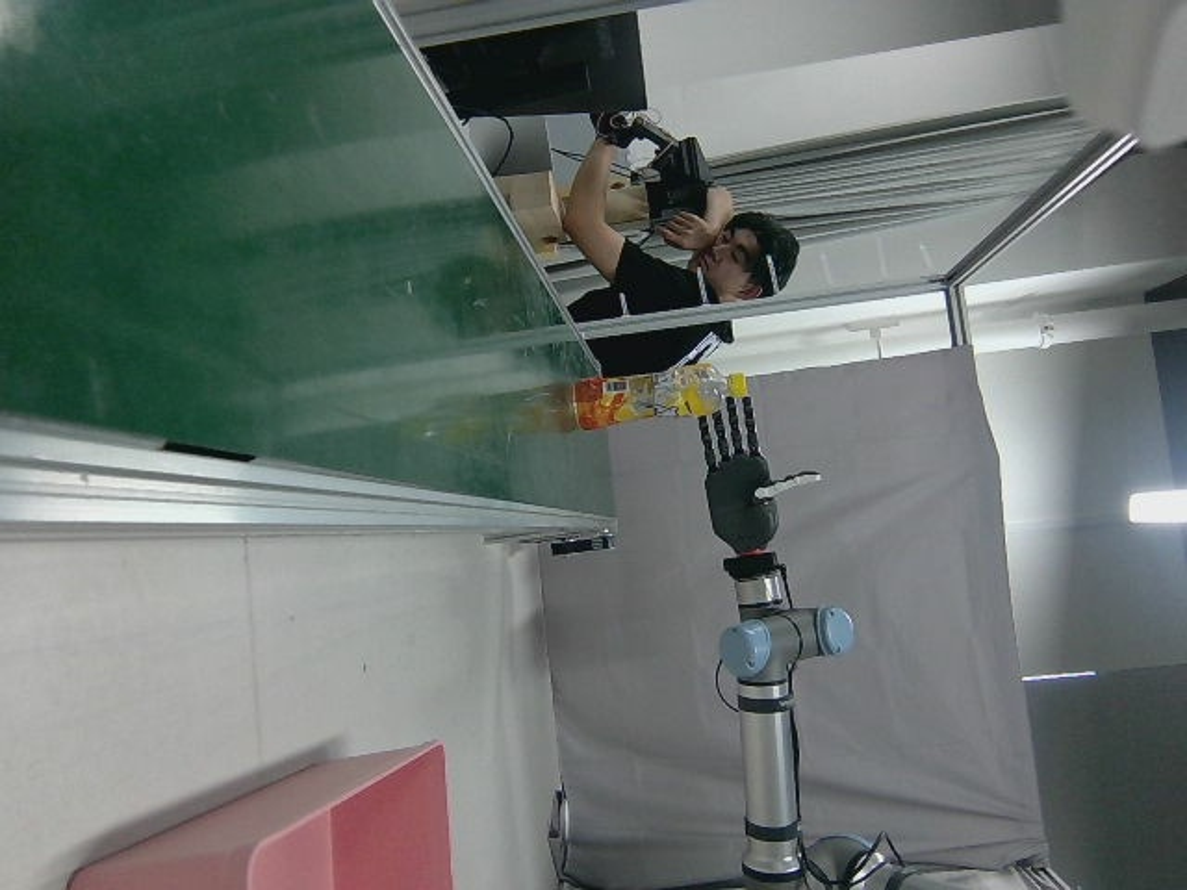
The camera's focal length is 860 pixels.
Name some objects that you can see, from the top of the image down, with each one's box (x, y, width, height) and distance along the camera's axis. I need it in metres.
1. grey curtain: [542, 350, 504, 540]; 1.665 m
2. pink plastic bin: [69, 744, 384, 146]; 0.712 m

